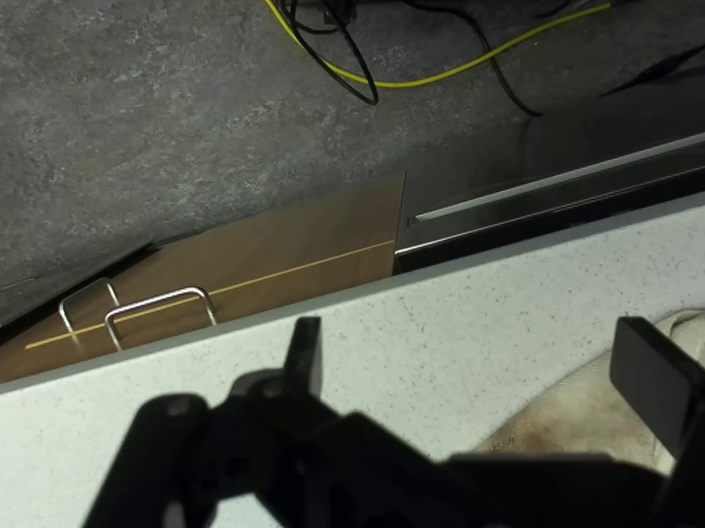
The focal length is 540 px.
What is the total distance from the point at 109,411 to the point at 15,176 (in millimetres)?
1278

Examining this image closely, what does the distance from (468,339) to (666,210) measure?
0.145 m

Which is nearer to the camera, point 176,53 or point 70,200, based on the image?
point 176,53

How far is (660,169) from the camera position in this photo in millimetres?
400

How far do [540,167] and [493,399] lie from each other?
285mm

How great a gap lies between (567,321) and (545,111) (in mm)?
941

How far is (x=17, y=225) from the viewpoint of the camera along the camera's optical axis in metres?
1.486

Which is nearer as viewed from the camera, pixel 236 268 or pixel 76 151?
pixel 236 268

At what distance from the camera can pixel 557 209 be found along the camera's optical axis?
38.9cm

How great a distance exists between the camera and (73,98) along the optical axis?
4.396 feet

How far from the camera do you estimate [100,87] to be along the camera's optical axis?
131.9cm

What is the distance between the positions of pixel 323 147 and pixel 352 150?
0.228 feet

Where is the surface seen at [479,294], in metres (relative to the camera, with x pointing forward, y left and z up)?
(0.350, -0.083, -0.020)

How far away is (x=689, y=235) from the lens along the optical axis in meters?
0.322

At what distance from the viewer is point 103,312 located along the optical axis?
71.1 cm

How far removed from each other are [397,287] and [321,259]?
226 mm

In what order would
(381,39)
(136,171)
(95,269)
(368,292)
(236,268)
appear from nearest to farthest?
(368,292)
(236,268)
(95,269)
(381,39)
(136,171)

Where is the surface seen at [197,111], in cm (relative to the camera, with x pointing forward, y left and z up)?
(130.0, 37.2, 36.6)

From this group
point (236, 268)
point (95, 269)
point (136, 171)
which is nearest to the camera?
point (236, 268)

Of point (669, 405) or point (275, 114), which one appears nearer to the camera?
point (669, 405)

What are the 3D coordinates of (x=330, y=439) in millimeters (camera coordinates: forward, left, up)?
(92, 4, -30)

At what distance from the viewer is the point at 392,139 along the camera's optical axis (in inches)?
49.15

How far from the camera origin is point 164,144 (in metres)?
1.341
